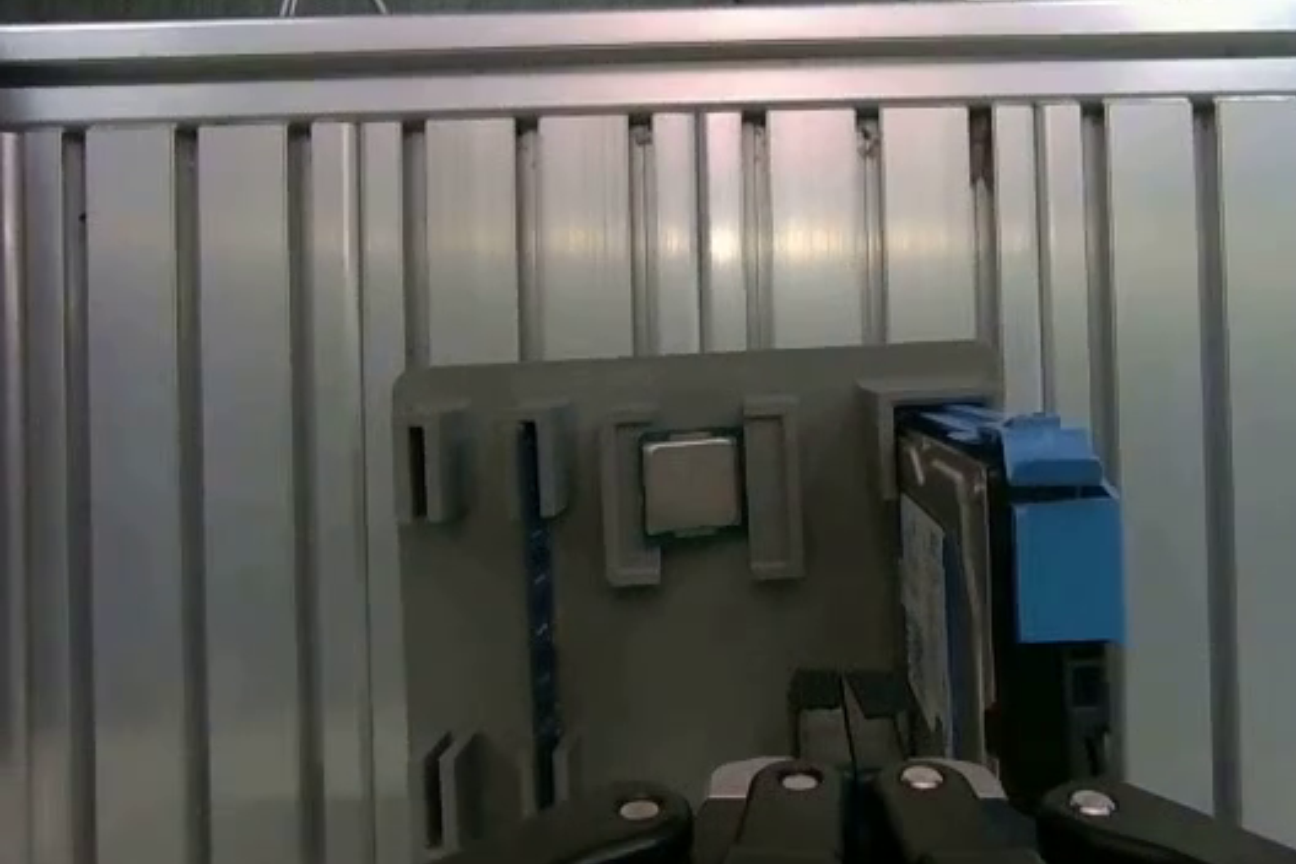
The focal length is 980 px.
> How far is the disk located at <965, 573> from where the picture was taken, in m? Roughly is fine.
0.20 m
> How far is the small chip located at <693, 484> from where the picture was taken, in m? Roughly is fine.
0.32 m
> Tell me if the small chip located at <693, 484> would slide into a 0.02 m opening without touching the sides. Reply YES or NO.
NO
